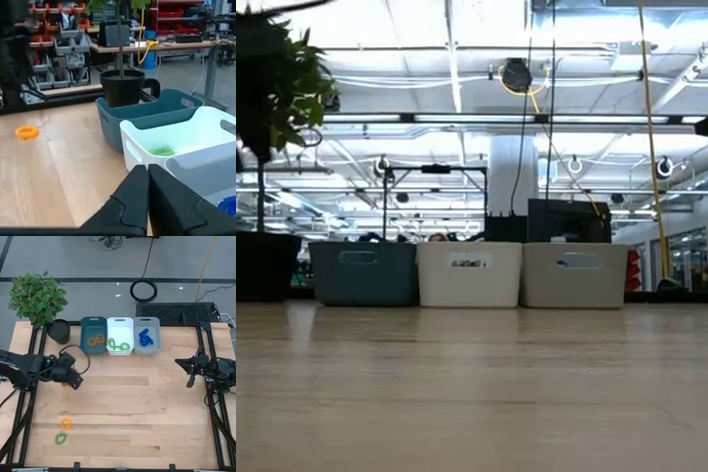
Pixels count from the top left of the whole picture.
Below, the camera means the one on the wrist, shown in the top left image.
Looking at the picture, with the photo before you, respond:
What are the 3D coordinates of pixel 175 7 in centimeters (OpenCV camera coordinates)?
(88.1, -167.9, 405.2)

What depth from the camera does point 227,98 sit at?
3.25m

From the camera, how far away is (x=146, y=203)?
7.1 cm

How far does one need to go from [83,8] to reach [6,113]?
1.80 m

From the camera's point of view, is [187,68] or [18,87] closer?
[18,87]

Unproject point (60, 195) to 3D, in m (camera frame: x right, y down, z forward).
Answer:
(-0.088, 0.117, 0.391)

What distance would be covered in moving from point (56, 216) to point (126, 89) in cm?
37.5

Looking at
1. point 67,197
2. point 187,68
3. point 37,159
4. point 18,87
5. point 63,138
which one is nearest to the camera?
point 67,197

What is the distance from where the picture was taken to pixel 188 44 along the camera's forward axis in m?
2.53

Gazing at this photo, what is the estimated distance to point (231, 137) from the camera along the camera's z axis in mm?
452

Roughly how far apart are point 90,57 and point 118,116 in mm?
2072

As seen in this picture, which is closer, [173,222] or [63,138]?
[173,222]

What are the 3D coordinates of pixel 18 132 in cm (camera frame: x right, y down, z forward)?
(-22.4, 3.4, 58.5)

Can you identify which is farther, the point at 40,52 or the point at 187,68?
the point at 187,68

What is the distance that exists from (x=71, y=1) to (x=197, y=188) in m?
2.21

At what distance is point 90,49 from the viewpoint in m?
2.38

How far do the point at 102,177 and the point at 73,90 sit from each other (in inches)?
18.27

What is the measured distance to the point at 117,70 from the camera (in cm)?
72.0

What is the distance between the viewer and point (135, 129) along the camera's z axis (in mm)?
455

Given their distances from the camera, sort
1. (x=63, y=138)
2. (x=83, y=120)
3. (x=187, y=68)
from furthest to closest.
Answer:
(x=187, y=68) > (x=83, y=120) > (x=63, y=138)

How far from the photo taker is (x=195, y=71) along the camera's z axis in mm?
4158

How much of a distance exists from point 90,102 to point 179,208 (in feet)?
2.38

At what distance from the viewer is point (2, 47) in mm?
443
